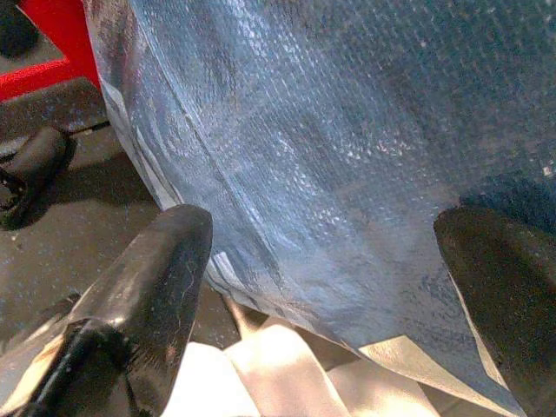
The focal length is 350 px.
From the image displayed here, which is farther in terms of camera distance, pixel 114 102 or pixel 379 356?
pixel 114 102

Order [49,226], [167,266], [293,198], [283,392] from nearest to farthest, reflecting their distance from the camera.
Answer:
1. [167,266]
2. [293,198]
3. [283,392]
4. [49,226]

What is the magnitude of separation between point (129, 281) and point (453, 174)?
8.4 cm

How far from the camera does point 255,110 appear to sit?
139mm

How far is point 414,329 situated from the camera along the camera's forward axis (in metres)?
0.152

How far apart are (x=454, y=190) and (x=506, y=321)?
3.7 centimetres

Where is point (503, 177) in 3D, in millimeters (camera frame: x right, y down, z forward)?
(57, -7, 88)

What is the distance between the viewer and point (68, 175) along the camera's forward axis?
60.7cm

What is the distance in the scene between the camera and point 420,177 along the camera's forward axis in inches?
4.02

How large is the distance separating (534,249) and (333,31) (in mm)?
71

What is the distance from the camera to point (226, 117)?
160 millimetres

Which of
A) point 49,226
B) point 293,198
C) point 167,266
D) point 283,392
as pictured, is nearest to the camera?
point 167,266

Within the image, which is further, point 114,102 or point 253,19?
point 114,102

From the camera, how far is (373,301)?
163 millimetres

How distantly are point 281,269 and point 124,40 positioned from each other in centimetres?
16.7

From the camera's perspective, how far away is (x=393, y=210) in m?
0.116

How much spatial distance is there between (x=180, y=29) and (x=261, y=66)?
56 millimetres

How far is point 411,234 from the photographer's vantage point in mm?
117

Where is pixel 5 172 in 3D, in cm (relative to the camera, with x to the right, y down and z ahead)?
(-40.2, -4.8, 51.5)

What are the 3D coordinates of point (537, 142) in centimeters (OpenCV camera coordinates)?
(5.8, -1.4, 7.9)

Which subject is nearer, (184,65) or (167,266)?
(167,266)

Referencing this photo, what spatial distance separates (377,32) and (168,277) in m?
0.075

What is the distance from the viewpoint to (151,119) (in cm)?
24.1
